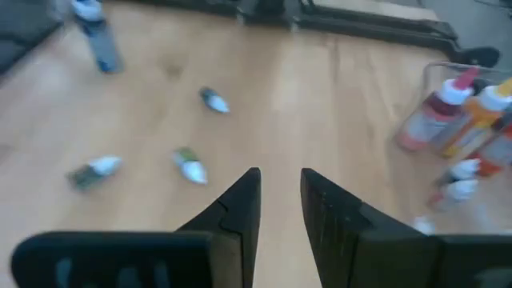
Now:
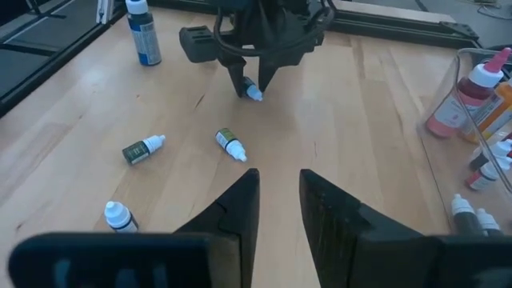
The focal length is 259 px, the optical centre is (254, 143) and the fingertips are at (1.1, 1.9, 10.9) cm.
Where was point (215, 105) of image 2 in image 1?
[179, 117]
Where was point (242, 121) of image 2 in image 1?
[205, 136]
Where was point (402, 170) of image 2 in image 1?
[368, 189]
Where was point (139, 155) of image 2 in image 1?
[89, 179]
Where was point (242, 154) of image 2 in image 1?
[200, 177]
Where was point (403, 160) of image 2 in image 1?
[370, 175]
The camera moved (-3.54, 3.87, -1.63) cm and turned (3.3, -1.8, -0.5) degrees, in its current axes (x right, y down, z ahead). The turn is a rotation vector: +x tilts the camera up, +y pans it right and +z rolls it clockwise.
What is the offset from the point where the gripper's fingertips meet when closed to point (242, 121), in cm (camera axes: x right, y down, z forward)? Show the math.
Match in image 1: (205, 136)
Lens distortion: small
With the camera's turn undone = (205, 136) rotated by (-3.3, 1.8, 0.5) degrees = (213, 151)
Disparity in y = 151 − 121 = 30 px
Pixels from centre = 151 − 143 = 8 px
Depth = (focal length × move down − pixels from centre × move ahead) / disparity = (259 × 3.87 − 8 × (-1.63)) / 30 = (1002.33 − (-13.04)) / 30 = 1015.37 / 30 = 33.8 cm
Right of the camera ≈ -1.5 cm
Down from the camera ≈ -3.0 cm
Offset = (right, down, depth) − fingertips = (-1.5, -3.0, 33.8) − (1.1, 1.9, 10.9) = (-2.6, -4.9, 22.9) cm
Would closing now pinch that exact spot? no
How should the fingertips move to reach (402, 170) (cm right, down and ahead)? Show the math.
Match in image 1: (368, 189)
Lens distortion: small
With the camera's turn undone = (368, 189) rotated by (-3.3, 1.8, 0.5) degrees = (379, 206)
Disparity in y = 206 − 170 = 36 px
Pixels from centre = 206 − 143 = 63 px
Depth = (focal length × move down − pixels from centre × move ahead) / disparity = (259 × 3.87 − 63 × (-1.63)) / 36 = (1002.33 − (-102.69)) / 36 = 1105.02 / 36 = 30.7 cm
Right of the camera ≈ 17.8 cm
Down from the camera ≈ 3.2 cm
Offset = (right, down, depth) − fingertips = (17.8, 3.2, 30.7) − (1.1, 1.9, 10.9) = (16.7, 1.3, 19.8) cm
Would closing now pinch that exact spot? no
